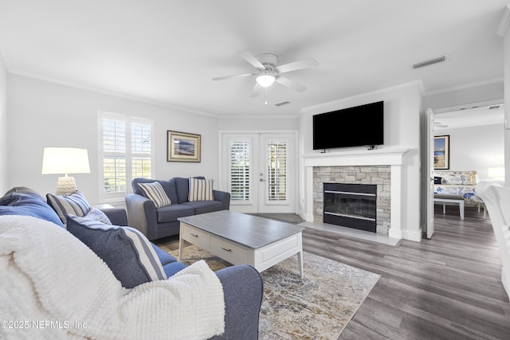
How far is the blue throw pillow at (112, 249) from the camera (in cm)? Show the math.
Edge pixels: (69, 214), (139, 285)
Actual size ≈ 38.3 cm
Size in pixels = √((139 − 69)² + (285 − 214)²) = 100 px
Focal length ≈ 220 px
Depth = focal length × actual size / size in pixels = 220 × 38.3 / 100 = 84.3 cm
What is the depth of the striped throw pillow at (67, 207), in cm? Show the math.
Edge pixels: (52, 209), (85, 197)
Actual size ≈ 27.7 cm
Size in pixels = √((85 − 52)² + (209 − 197)²) = 35 px
Depth = focal length × actual size / size in pixels = 220 × 27.7 / 35 = 174.1 cm
